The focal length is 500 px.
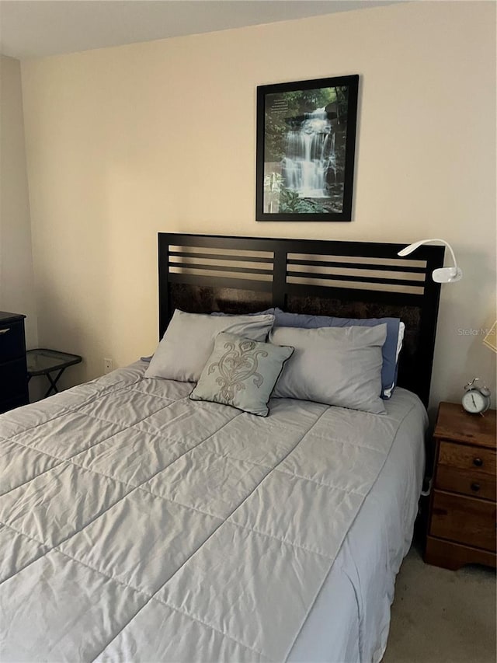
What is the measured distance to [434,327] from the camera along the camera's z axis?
2.37 m

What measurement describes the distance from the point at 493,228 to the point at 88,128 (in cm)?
248

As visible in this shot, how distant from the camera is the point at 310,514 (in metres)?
1.41

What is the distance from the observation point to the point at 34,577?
1.16m

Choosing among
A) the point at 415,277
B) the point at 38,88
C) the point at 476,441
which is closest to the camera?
the point at 476,441

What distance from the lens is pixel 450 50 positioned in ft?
7.30

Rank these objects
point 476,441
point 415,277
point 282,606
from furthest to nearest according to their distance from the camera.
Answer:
point 415,277 > point 476,441 > point 282,606

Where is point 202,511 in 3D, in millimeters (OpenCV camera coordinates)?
(-132, 516, 1429)

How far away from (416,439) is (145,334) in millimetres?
1889

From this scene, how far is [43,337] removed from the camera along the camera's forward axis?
371 cm

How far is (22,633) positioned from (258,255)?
212 cm

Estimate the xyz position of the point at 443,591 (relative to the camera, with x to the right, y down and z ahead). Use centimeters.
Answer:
(78, 104, 199)

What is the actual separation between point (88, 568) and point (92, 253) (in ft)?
8.27

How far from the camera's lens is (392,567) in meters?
1.59

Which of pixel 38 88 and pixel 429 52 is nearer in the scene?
pixel 429 52

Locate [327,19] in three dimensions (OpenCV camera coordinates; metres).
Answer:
(0.38, -1.51, 2.42)

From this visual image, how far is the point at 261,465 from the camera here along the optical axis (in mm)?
1693

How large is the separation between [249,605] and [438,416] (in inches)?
56.0

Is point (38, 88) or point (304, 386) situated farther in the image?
point (38, 88)

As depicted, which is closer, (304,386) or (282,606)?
(282,606)

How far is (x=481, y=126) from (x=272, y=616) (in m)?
2.16

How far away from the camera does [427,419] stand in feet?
7.86

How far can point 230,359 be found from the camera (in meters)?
2.27
